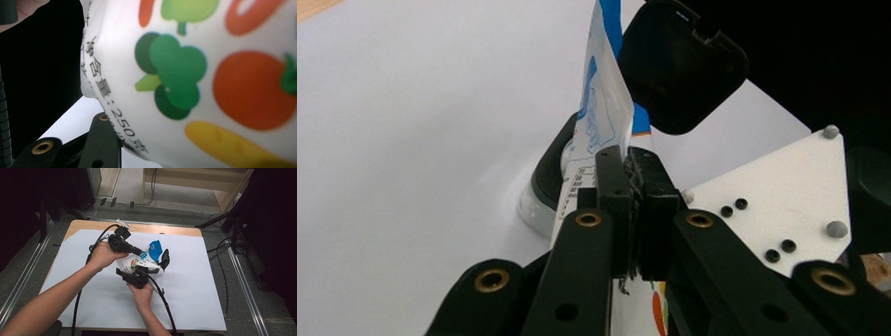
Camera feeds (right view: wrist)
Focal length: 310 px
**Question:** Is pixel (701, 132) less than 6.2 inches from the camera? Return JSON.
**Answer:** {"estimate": false}

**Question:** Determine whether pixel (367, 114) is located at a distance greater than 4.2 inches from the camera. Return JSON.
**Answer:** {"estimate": true}

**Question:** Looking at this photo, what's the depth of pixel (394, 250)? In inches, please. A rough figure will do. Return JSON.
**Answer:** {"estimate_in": 8}

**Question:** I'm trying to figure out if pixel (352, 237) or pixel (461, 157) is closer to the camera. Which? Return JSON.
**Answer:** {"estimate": "pixel (352, 237)"}

